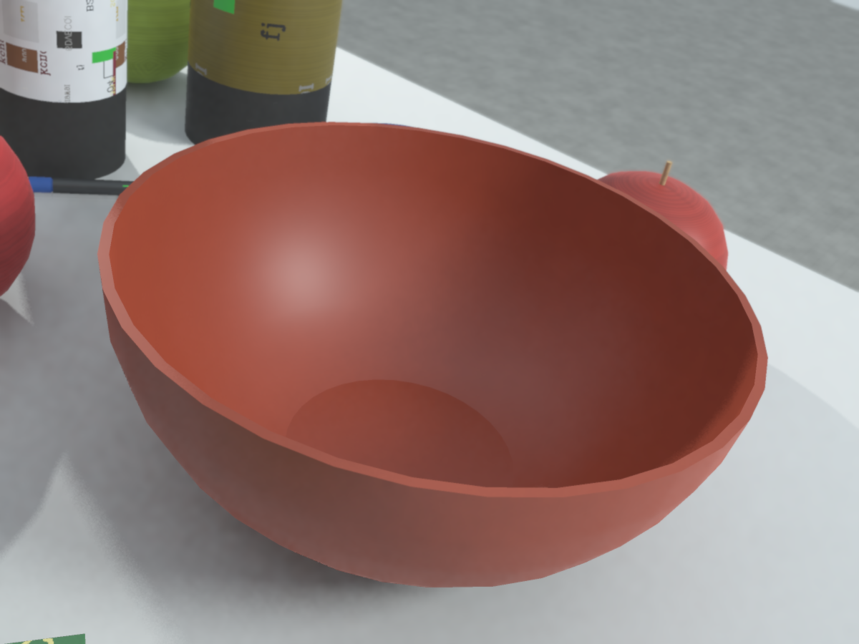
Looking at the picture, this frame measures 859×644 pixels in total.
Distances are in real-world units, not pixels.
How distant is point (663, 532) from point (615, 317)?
0.080m

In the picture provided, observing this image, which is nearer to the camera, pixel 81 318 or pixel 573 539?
pixel 573 539

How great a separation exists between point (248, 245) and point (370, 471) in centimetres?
16.5

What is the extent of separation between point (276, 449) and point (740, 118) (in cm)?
275.3

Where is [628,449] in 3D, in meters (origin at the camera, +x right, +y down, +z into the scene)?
(0.067, 0.043, 0.326)

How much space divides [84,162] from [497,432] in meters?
0.241

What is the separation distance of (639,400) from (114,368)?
0.189 meters

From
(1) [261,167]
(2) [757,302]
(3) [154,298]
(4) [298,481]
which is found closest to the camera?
(4) [298,481]

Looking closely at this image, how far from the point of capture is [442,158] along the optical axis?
0.378 m

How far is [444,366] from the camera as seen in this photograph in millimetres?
378

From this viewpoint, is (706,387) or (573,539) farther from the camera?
(706,387)

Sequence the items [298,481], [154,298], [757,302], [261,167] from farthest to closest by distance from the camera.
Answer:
1. [757,302]
2. [261,167]
3. [154,298]
4. [298,481]

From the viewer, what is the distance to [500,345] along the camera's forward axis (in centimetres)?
38.0

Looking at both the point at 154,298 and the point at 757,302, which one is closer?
the point at 154,298

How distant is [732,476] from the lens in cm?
36.7

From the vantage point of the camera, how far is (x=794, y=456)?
1.259 ft

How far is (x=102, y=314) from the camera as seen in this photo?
37.7cm

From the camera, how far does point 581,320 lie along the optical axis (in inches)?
14.54

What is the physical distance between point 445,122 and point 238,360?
0.303 metres

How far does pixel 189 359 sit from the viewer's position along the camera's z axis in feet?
1.054

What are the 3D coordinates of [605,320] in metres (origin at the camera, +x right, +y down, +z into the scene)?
(0.066, -0.001, 0.363)

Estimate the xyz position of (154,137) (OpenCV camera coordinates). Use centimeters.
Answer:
(-14.5, -9.8, 51.1)

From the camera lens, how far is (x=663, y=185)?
0.403 meters
